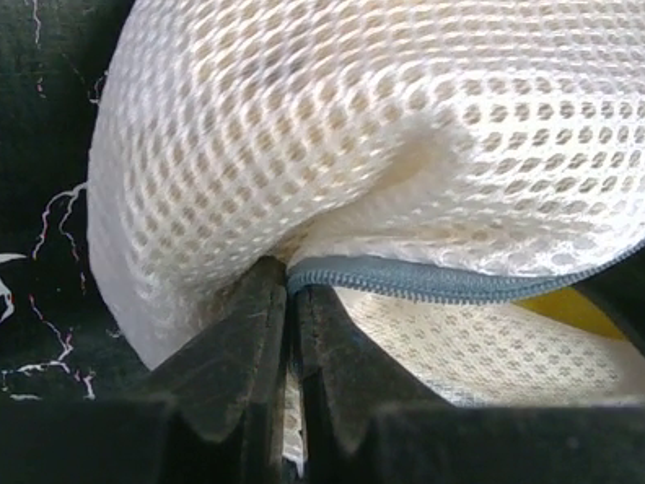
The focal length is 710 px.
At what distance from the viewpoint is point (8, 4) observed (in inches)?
5.90

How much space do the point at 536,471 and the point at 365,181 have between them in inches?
3.30

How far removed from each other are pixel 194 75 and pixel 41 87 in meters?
0.058

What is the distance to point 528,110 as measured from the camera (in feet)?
0.339

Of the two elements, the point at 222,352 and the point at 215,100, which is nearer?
the point at 222,352

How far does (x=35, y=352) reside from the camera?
0.590 feet

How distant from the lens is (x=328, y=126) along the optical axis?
4.28 inches

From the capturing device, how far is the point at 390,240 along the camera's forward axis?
0.382ft

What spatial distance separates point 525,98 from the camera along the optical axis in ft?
0.340

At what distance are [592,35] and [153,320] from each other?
0.302 ft

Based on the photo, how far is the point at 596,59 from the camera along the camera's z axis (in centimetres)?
10.9

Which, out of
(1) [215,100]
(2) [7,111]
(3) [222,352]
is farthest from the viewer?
(2) [7,111]

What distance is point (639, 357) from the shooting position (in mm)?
163

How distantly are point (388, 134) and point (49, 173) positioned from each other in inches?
3.78

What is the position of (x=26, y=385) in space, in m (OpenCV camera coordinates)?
(-0.077, 0.037, 0.182)

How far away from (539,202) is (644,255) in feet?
0.162

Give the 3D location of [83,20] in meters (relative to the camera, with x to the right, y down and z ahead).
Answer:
(-0.055, -0.051, 0.158)

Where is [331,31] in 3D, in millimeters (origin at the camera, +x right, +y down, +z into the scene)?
(1, -34, 112)

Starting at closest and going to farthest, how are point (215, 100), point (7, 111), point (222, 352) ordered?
1. point (222, 352)
2. point (215, 100)
3. point (7, 111)

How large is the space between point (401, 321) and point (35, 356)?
9.4 centimetres

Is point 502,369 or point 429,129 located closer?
point 429,129

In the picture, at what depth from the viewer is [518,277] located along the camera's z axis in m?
0.113

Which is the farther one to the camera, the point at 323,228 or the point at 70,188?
the point at 70,188
